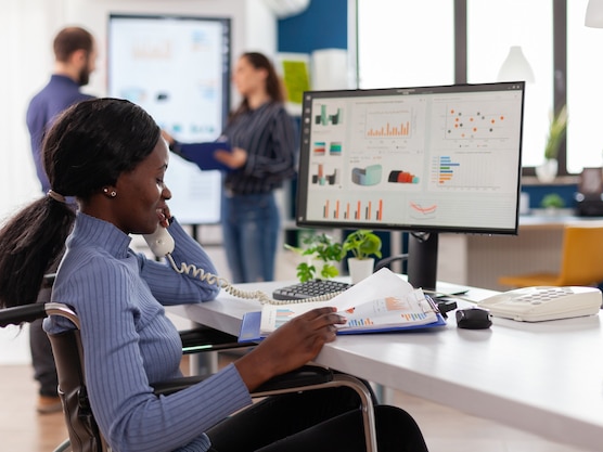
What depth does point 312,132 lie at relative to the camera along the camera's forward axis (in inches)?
83.3

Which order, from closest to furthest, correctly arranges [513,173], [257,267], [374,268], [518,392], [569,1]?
[518,392]
[513,173]
[374,268]
[257,267]
[569,1]

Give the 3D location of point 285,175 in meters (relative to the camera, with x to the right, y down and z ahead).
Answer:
(-0.07, -0.24, 3.94)

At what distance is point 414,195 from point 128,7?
2879mm

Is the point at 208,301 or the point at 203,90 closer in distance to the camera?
the point at 208,301

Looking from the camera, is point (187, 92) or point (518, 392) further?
point (187, 92)

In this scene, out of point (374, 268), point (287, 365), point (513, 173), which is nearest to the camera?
point (287, 365)

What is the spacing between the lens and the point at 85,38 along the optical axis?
3.50 meters

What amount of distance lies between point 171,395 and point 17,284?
36 cm

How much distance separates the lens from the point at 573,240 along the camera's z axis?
4118 millimetres

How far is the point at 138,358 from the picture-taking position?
1.25 meters

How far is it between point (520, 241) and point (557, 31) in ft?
4.48

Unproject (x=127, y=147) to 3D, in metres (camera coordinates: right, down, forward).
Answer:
(-0.28, -0.13, 1.39)

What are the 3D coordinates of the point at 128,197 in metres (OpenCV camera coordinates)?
(-0.29, -0.05, 1.42)

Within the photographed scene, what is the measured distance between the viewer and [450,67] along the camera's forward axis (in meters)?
5.64

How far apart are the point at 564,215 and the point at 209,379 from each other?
13.5ft

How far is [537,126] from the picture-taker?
5482mm

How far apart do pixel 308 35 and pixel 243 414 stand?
4141 mm

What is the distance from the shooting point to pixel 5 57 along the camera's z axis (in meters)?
4.32

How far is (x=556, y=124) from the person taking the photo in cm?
535

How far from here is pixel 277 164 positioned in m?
3.93

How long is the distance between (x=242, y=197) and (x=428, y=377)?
2.84 m

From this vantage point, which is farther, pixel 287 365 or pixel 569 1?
pixel 569 1
